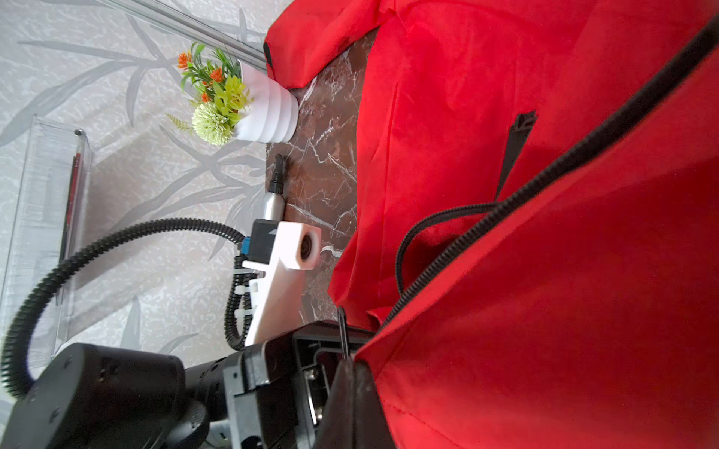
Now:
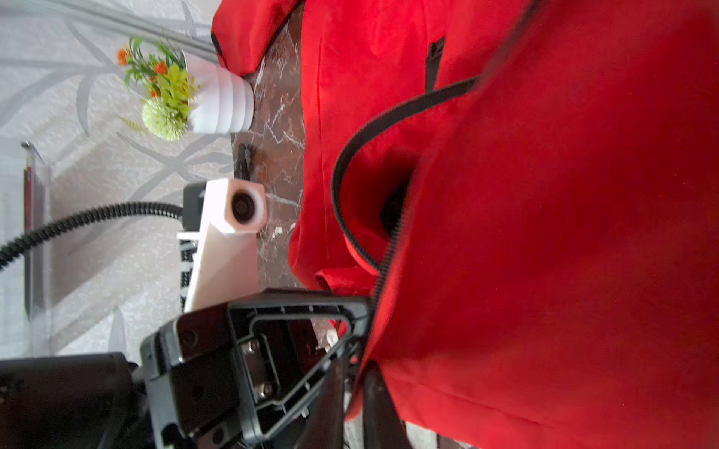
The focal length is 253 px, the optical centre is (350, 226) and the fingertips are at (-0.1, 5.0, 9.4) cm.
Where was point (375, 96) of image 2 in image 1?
[447, 150]
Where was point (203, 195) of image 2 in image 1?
[274, 233]
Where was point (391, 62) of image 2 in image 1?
[469, 122]
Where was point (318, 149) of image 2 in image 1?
[381, 195]
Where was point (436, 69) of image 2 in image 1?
[520, 143]
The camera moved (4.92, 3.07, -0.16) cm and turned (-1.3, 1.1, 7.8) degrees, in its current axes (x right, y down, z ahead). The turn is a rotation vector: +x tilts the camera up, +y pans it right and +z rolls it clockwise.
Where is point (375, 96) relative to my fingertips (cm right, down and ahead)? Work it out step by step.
In image 1: (447, 150)
Lens distortion: small
With the camera's turn undone = (447, 150) rotated by (1.3, -1.1, -7.8) degrees = (431, 132)
Shift in x = 431 - 375 = 56 px
Pixels from centre = 431 - 350 = 81 px
Depth = (focal length × move right - pixels from centre × move ahead) / shift = (253 × 4.92 - 81 × (-0.16)) / 56 = (1244.76 - (-12.96)) / 56 = 1257.72 / 56 = 22.5 cm
Right of the camera ≈ 2.2 cm
Down from the camera ≈ -10.9 cm
From the fingertips = (right, down, depth) - fingertips = (2.2, -10.9, 22.5) - (-0.1, 5.0, 9.4) = (2.3, -15.9, 13.1) cm
Between the fingers? no
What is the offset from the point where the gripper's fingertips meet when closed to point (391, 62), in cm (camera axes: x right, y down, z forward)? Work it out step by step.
In image 1: (469, 122)
Lens distortion: small
With the camera's turn undone = (469, 122) rotated by (1.3, -1.1, -7.8) degrees = (449, 101)
Shift in x = 449 - 391 = 58 px
Pixels from centre = 449 - 350 = 99 px
Depth = (focal length × move right - pixels from centre × move ahead) / shift = (253 × 4.92 - 99 × (-0.16)) / 58 = (1244.76 - (-15.84)) / 58 = 1260.6 / 58 = 21.7 cm
Right of the camera ≈ 3.5 cm
Down from the camera ≈ -13.2 cm
From the fingertips = (right, down, depth) - fingertips = (3.5, -13.2, 21.7) - (-0.1, 5.0, 9.4) = (3.6, -18.2, 12.3) cm
Between the fingers? no
